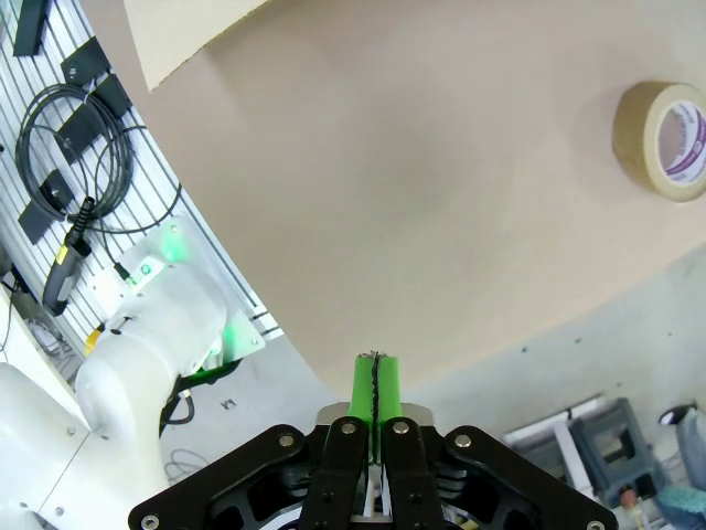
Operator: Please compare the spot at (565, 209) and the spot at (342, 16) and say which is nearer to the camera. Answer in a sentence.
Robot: The spot at (342, 16) is nearer.
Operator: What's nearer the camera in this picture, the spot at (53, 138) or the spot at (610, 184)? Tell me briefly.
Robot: The spot at (610, 184), by the look of it.
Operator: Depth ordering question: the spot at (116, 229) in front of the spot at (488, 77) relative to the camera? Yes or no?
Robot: no
